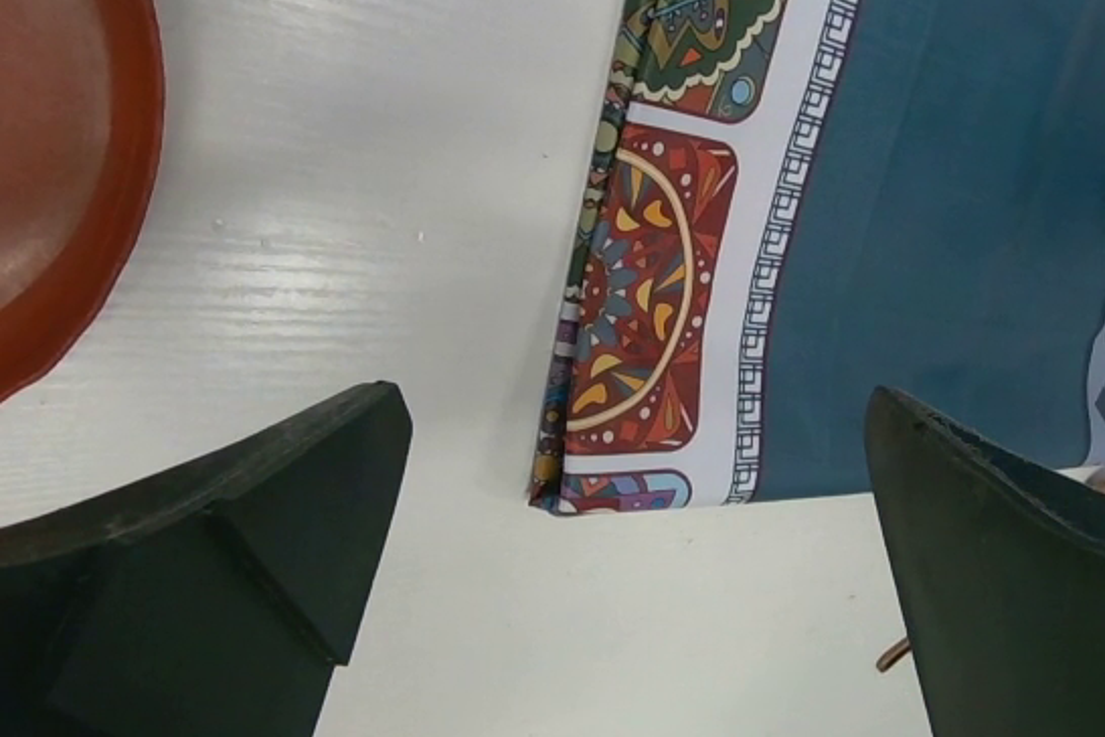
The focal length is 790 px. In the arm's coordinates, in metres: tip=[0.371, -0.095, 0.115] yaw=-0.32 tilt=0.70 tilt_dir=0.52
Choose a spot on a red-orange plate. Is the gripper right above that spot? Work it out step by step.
Red-orange plate: at (77, 25)
Where the gripper would land: (468, 243)
Gap right in the picture: about -0.081 m
Gap up in the picture: about 0.064 m
Picture right, in the arm's axes = (cos(yaw), sin(yaw)) = (cos(-0.32), sin(-0.32)) = (0.949, -0.315)
Picture up, in the arm's axes = (-sin(yaw), cos(yaw)) = (0.315, 0.949)
Move = gap right * picture right + gap up * picture up = -0.081 * (0.949, -0.315) + 0.064 * (0.315, 0.949) = (-0.057, 0.086) m
Target = tip + move = (0.371, -0.095) + (-0.057, 0.086) = (0.314, -0.009) m
Distance to move = sqrt((-0.057)^2 + 0.086^2) = 0.103 m
Lined up (within 0.02 m)? 0.103 >= 0.02, so no
